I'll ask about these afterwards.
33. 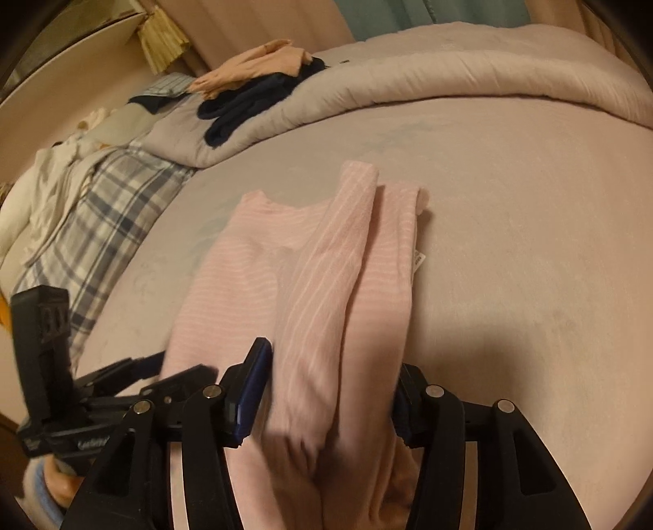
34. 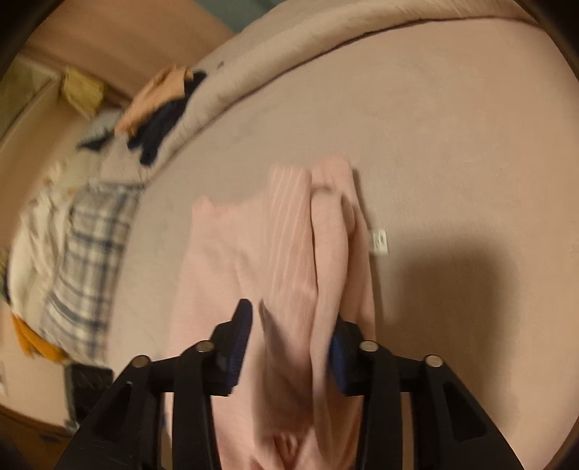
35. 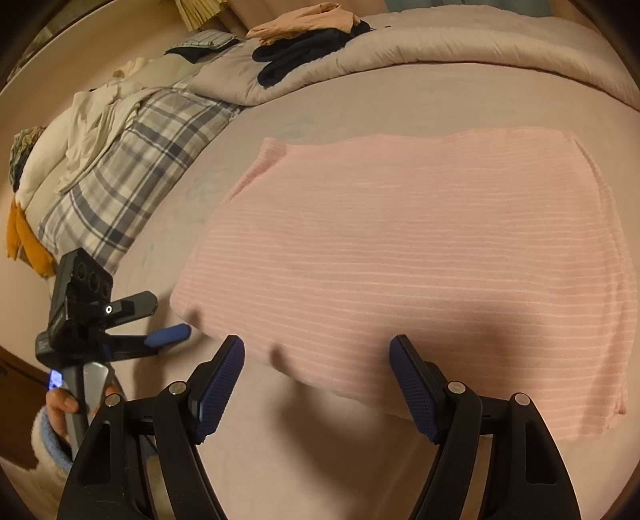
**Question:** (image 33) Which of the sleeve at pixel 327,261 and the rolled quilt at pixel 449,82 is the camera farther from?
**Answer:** Looking at the sleeve at pixel 327,261 and the rolled quilt at pixel 449,82, the one further back is the rolled quilt.

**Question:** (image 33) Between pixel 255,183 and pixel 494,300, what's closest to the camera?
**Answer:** Checking pixel 255,183 against pixel 494,300, the one with less depth is pixel 494,300.

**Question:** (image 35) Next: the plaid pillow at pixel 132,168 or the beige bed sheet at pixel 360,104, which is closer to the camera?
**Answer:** Out of the plaid pillow at pixel 132,168 and the beige bed sheet at pixel 360,104, closest to the camera is the beige bed sheet.

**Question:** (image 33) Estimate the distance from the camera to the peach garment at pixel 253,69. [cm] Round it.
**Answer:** The camera sees the peach garment at pixel 253,69 at a depth of 30cm.

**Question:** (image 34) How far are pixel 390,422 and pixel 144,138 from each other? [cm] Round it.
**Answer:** The segment joining pixel 390,422 and pixel 144,138 has a length of 59cm.

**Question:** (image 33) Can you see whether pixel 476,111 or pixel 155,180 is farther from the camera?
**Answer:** Out of pixel 476,111 and pixel 155,180, the one further from the camera is pixel 155,180.

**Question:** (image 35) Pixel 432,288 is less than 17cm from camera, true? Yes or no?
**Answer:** Yes

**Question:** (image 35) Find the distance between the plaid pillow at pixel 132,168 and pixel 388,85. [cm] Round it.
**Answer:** Straight-line distance, the plaid pillow at pixel 132,168 to pixel 388,85: 50cm.

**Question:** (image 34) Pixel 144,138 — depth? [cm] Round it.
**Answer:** From the lens, pixel 144,138 is about 40cm away.

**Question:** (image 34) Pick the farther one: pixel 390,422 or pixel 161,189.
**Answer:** Looking at pixel 390,422 and pixel 161,189, the one further back is pixel 161,189.

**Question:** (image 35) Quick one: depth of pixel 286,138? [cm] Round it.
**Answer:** Along the camera's viewing axis, pixel 286,138 is 29cm out.

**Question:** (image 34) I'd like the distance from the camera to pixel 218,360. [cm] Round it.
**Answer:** The range from the camera to pixel 218,360 is 7cm.

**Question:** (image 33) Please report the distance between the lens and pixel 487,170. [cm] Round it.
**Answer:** Pixel 487,170 appears at a camera distance of 14cm.

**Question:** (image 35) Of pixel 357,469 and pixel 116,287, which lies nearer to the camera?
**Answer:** For pixel 357,469 versus pixel 116,287, closer to the camera is pixel 357,469.

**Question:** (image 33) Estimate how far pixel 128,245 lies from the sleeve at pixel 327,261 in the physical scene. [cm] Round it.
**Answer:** Straight-line distance, the sleeve at pixel 327,261 to pixel 128,245: 49cm.

